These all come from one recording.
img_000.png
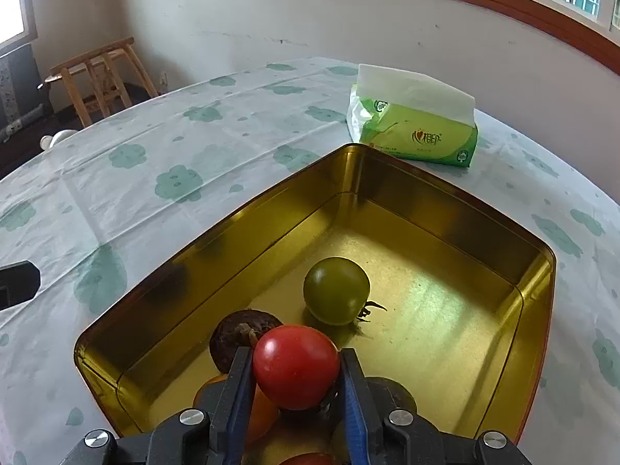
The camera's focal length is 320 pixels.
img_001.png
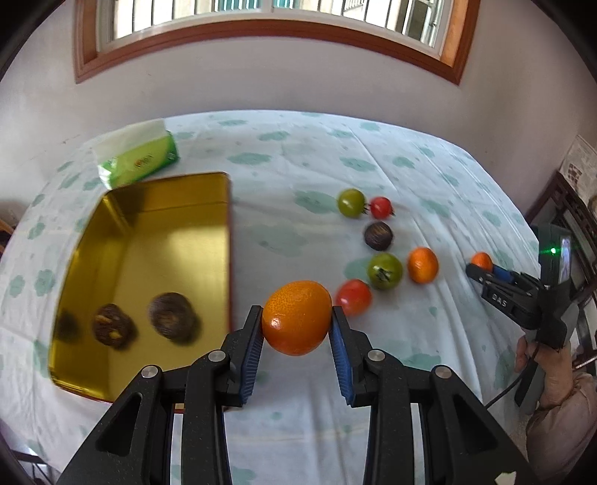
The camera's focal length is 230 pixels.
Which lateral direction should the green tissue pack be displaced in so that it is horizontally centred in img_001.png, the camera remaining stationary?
right
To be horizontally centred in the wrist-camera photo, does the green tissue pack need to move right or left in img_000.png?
left
